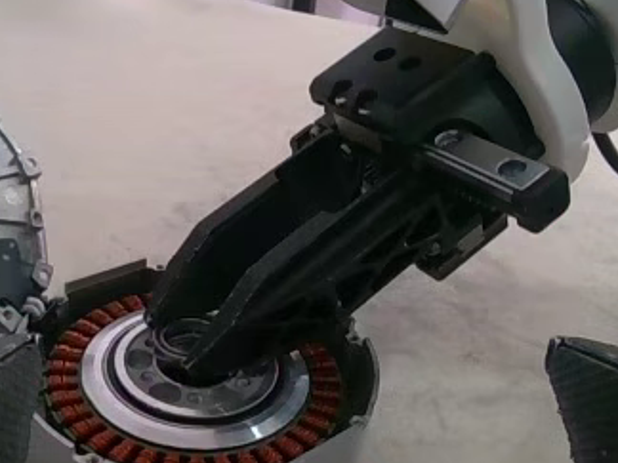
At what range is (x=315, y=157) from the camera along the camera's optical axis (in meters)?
0.208

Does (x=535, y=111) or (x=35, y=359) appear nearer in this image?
(x=35, y=359)

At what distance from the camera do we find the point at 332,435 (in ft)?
0.550

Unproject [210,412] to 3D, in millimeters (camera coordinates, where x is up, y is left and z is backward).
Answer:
(-40, 22, -164)

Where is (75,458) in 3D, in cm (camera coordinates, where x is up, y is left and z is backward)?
(-4.5, 4.7, -14.3)

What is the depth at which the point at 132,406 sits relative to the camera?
0.532 ft

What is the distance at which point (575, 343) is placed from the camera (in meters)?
0.101

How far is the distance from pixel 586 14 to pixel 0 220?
0.506ft

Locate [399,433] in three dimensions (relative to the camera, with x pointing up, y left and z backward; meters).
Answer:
(-0.054, -0.024, -0.202)

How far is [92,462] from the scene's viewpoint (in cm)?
14.4

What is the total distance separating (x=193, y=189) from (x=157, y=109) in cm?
10.1

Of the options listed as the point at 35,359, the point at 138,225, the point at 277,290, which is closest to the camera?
the point at 35,359

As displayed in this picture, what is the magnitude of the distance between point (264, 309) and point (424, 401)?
67 millimetres

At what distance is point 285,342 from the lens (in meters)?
0.180

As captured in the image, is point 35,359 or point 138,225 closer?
point 35,359

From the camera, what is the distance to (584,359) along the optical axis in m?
0.097

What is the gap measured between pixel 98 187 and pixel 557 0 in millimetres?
189

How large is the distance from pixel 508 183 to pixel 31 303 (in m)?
0.111

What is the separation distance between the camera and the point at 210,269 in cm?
19.9

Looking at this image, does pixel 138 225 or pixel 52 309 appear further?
pixel 138 225

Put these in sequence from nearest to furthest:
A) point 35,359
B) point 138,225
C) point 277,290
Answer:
point 35,359, point 277,290, point 138,225

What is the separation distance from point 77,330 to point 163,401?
34 millimetres

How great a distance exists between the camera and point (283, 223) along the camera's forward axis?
20.8 centimetres
